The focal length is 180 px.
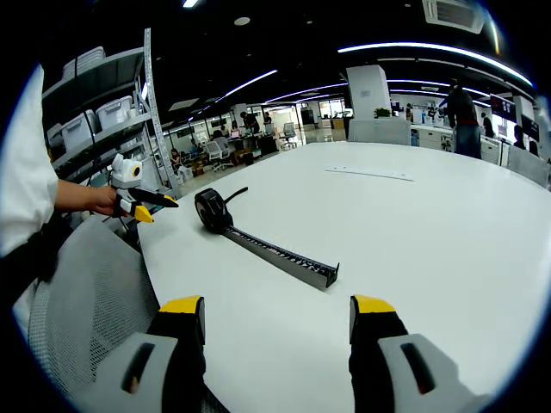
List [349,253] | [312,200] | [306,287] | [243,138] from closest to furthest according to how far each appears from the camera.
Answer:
[306,287] < [349,253] < [312,200] < [243,138]

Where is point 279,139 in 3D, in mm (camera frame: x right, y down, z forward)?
(1, -2311, 5447)

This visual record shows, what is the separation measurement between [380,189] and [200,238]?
0.427 metres

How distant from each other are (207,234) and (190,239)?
0.040 meters

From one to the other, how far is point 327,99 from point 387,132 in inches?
213.13

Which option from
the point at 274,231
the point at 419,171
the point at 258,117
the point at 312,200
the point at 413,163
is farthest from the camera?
the point at 258,117

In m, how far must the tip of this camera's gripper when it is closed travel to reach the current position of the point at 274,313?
0.074

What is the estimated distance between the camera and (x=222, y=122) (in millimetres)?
5535

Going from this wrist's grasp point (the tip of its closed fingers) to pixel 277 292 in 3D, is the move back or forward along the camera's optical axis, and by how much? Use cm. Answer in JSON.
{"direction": "forward", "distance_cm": 7.9}

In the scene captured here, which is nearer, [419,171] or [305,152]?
[419,171]

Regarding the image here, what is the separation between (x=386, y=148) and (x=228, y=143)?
5.073 metres

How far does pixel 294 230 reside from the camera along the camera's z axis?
31.8 centimetres

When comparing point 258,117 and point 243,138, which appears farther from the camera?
point 258,117

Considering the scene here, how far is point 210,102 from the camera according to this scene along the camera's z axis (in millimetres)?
5080

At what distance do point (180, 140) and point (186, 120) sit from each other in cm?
76.0

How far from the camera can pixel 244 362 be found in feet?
0.421

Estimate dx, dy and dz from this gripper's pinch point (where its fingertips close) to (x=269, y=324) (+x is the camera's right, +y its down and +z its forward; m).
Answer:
(-0.014, 0.058, 0.042)

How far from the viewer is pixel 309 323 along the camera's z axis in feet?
0.526

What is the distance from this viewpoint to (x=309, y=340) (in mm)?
142

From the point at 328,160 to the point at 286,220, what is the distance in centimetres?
46.2

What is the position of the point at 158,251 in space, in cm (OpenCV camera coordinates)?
(-27.1, 8.8, 33.8)

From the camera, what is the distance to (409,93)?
3.939 metres

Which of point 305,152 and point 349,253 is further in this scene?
point 305,152

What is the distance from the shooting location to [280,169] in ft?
2.331

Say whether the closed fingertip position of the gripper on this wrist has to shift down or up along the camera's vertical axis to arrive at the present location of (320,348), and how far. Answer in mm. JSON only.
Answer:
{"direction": "down", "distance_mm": 65}

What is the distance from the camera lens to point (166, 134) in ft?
16.238

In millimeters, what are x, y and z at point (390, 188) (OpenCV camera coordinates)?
(275, -61, 388)
